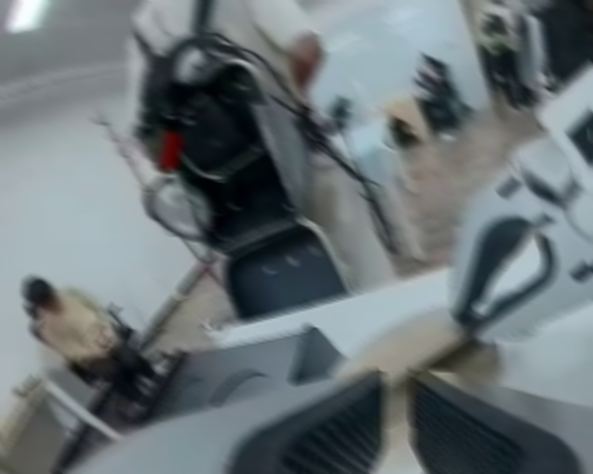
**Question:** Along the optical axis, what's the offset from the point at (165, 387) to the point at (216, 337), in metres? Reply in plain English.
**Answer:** It's 1.81 meters farther away.

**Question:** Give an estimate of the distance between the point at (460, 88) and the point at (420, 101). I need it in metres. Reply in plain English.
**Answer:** Best guess: 0.83 meters.

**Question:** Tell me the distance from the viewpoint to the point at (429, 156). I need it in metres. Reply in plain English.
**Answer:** Depth: 2.83 meters.

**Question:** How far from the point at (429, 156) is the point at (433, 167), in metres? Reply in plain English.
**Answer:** Best guess: 0.39 meters.

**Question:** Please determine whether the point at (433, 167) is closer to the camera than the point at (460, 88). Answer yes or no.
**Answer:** yes

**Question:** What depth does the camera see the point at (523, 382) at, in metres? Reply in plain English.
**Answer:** The point at (523, 382) sits about 0.17 meters away.

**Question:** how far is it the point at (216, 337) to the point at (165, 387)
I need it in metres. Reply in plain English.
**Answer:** The distance is about 1.95 meters.

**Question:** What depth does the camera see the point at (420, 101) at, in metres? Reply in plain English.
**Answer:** Looks like 3.42 meters.

